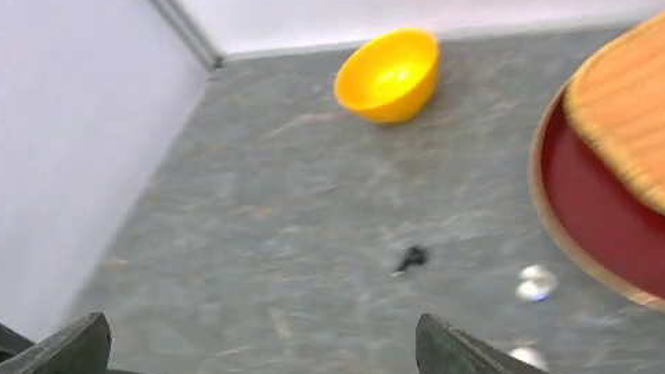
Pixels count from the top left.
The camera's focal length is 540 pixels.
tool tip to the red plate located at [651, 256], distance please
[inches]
14.2 inches
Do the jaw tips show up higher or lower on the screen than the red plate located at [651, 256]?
lower
